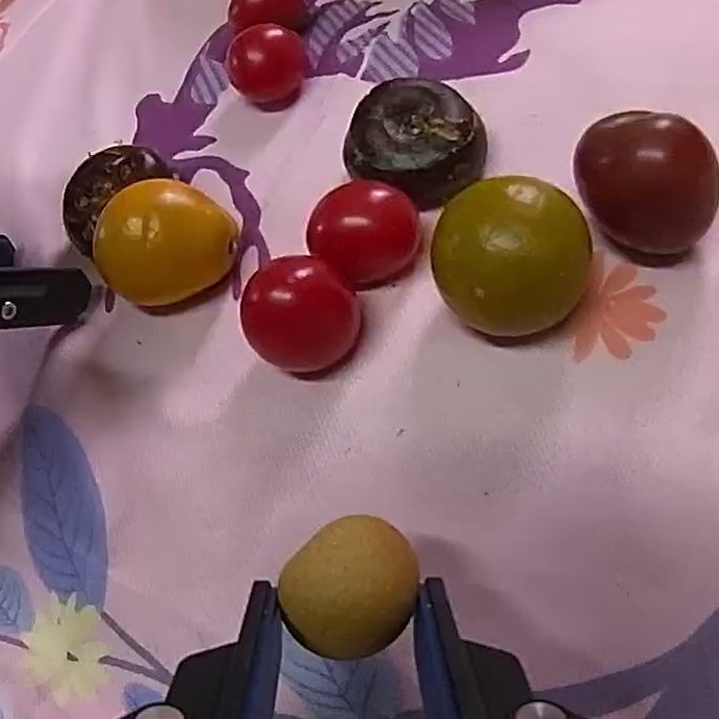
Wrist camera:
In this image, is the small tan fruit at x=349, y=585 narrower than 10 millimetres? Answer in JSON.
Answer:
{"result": false}
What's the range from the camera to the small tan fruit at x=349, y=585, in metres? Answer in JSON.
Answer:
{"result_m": 0.106}
